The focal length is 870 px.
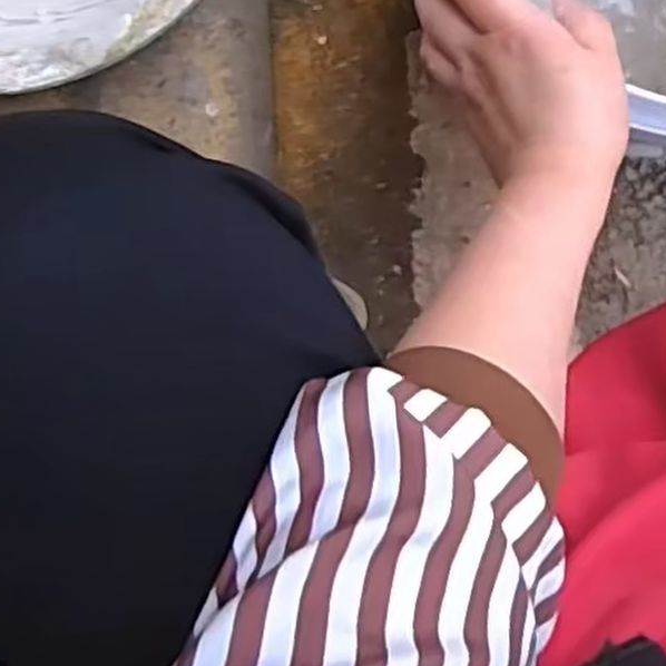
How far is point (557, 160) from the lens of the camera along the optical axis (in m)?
0.367

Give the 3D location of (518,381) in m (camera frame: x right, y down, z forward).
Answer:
(0.065, 0.015, 0.306)

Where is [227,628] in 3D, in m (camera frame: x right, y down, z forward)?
(-0.026, 0.072, 0.244)

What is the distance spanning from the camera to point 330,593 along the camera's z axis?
0.824 ft

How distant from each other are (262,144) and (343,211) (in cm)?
9.9

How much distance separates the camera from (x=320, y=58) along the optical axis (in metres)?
0.761

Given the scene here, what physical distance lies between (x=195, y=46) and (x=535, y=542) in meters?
0.502

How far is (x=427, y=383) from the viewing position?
0.294 meters

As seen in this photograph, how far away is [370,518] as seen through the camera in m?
0.262

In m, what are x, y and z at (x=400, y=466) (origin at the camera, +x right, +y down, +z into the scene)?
(0.021, 0.037, 0.272)

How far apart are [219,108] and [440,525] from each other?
0.471m

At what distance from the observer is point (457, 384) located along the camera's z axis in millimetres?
292

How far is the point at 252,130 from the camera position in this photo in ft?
2.297

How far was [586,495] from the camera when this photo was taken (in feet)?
1.267

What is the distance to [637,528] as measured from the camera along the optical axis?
0.360 meters
